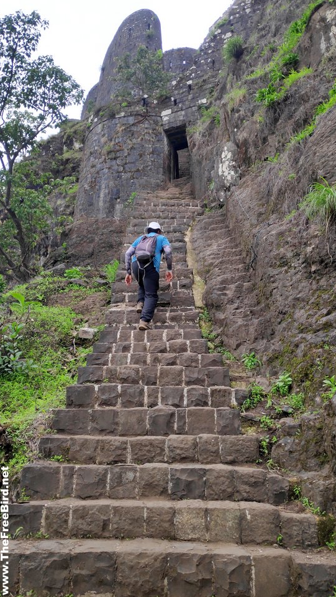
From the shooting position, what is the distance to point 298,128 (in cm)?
650

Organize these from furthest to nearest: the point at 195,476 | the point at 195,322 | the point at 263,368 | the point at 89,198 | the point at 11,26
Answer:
1. the point at 89,198
2. the point at 11,26
3. the point at 195,322
4. the point at 263,368
5. the point at 195,476

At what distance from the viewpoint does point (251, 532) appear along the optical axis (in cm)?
279

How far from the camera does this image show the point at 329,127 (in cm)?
511

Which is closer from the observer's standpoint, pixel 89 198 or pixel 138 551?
pixel 138 551

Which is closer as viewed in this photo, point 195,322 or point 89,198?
point 195,322

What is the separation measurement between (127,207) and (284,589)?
9.96 metres

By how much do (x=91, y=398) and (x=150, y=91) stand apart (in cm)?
1312

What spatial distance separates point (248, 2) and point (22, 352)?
585 inches

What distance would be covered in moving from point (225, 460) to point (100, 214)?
9.29 m

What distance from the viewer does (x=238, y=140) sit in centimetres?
819

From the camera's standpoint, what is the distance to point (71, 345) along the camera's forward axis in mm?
5535

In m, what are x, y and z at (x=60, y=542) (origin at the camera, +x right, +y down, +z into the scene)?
(-0.73, 1.66, 2.76)

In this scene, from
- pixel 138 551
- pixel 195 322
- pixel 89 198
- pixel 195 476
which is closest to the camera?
pixel 138 551

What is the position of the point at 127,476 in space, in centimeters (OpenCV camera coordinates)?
(-32, 138, 314)

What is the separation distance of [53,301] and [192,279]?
2441 mm

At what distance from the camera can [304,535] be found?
2704 mm

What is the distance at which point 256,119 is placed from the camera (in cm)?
772

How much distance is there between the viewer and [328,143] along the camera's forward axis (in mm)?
4950

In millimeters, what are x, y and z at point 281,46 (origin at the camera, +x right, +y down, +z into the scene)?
(2424, -5407, 8740)

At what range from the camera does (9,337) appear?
528 centimetres

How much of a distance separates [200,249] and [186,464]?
15.3ft

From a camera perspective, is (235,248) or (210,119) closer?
(235,248)
